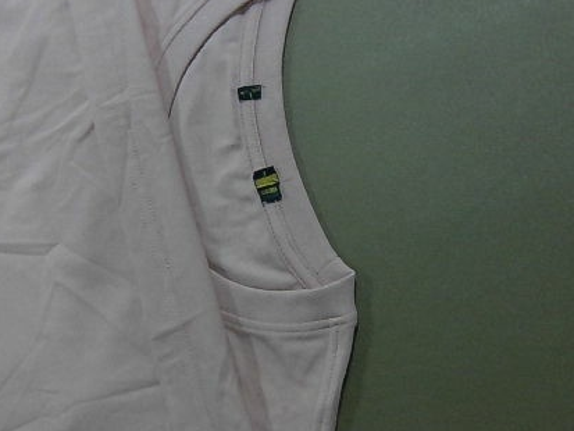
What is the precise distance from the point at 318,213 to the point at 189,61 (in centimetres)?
11.1

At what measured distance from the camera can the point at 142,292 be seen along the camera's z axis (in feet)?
1.104

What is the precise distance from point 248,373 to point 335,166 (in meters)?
0.113

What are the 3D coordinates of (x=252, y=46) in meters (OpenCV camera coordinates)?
(-0.018, -0.089, 0.343)

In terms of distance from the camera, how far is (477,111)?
31.1 cm

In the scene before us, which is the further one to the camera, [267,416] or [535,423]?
[267,416]

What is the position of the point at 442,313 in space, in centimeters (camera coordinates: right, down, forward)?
(7.3, 4.6, 30.2)

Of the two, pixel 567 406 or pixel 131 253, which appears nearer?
pixel 567 406

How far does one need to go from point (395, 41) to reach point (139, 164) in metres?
0.148

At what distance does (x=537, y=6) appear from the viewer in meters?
0.312

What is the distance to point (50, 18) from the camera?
376 mm

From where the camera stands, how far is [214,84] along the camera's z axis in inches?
13.61

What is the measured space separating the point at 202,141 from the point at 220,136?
1.0cm

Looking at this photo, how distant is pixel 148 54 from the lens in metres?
0.357

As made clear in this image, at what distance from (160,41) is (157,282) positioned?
0.133m

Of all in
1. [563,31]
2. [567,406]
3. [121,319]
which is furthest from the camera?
[121,319]

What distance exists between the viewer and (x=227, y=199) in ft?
1.103

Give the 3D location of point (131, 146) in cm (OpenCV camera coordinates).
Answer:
(-8.4, -3.7, 34.9)

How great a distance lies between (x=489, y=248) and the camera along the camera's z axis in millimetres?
301

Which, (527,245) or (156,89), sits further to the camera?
(156,89)

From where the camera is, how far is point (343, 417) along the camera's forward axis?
1.004 ft

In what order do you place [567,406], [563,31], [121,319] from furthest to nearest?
[121,319] → [563,31] → [567,406]

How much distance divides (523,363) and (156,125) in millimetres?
219
